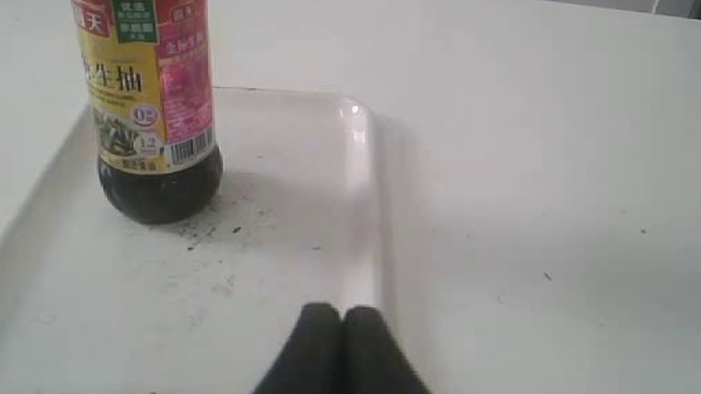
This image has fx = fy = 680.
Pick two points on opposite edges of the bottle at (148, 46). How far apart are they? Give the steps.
Physical size ≈ 5.9 cm
Edges: (82, 51), (207, 43)
Size in the image = √((207 - 82)² + (51 - 43)²) = 125 px
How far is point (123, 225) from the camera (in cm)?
37.6
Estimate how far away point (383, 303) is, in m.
0.337
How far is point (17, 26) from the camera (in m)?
0.573
